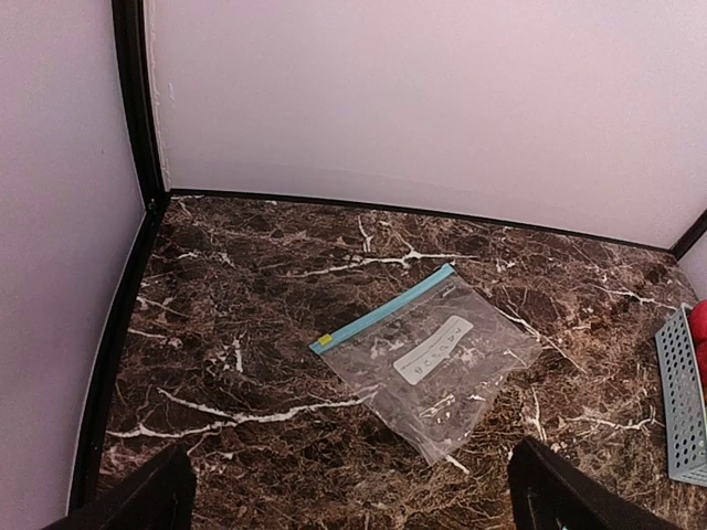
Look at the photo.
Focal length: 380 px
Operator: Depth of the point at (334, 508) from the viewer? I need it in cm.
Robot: 30.0 cm
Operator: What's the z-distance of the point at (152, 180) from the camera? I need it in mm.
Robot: 504 mm
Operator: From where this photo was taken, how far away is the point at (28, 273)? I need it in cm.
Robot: 23.6 cm
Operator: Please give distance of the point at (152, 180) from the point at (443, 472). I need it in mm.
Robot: 536 mm
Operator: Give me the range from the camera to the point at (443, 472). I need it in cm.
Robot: 33.7 cm
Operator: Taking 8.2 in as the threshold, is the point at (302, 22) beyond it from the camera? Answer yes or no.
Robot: yes
